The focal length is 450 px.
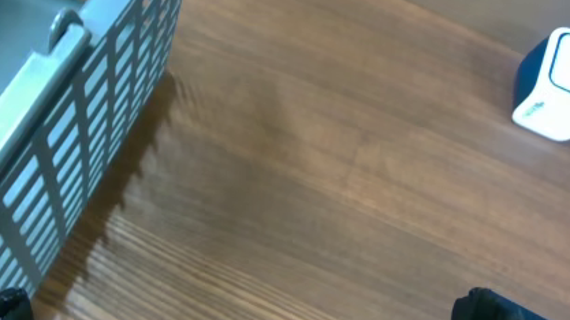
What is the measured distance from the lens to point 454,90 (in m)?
0.64

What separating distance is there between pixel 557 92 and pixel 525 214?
0.17 m

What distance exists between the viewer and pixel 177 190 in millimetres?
448

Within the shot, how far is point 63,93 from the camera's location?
0.664 feet

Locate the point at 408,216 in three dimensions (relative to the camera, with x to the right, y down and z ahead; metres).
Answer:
(0.137, 0.064, 0.512)

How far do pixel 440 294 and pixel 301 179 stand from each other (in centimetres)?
18.8

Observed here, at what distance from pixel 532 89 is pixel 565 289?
25.1cm

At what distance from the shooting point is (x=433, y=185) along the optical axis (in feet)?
1.79

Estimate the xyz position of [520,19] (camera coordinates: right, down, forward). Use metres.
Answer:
(0.349, -0.209, 0.683)

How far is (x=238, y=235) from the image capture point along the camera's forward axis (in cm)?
44.4

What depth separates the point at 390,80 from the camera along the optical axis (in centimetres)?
61.1

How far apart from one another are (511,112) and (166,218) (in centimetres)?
50.1

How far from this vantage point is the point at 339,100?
56.8 centimetres

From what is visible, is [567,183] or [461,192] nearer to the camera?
[461,192]

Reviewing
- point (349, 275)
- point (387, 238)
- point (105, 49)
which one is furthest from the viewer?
point (387, 238)

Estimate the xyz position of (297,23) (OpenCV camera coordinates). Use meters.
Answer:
(0.016, -0.188, 0.615)

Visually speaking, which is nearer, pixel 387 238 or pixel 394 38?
pixel 387 238

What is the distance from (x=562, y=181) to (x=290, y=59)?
0.39m

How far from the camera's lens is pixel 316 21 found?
24.75 inches

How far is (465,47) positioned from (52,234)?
0.62 meters

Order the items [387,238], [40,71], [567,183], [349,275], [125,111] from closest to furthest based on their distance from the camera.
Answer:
[40,71], [125,111], [349,275], [387,238], [567,183]

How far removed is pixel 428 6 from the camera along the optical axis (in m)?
0.71

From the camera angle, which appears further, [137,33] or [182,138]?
[182,138]
